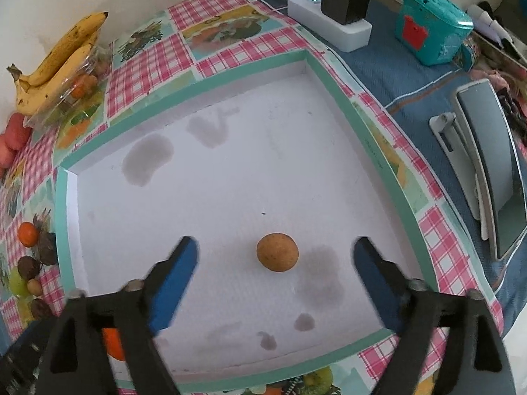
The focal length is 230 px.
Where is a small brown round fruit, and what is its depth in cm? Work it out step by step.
Pixel: (277, 252)
Opposite edges: (256, 252), (298, 252)
Apparent span = 298 - 256 = 42 px
Physical span ≈ 2.6 cm
Depth = focal length * physical span / apparent span = 230 * 2.6 / 42 = 14.2 cm
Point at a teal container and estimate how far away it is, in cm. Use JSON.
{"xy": [431, 26], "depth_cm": 16.2}
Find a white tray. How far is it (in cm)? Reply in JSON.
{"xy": [255, 156], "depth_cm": 17.7}
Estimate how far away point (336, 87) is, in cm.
16.5
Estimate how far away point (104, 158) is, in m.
0.19
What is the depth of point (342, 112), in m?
0.17
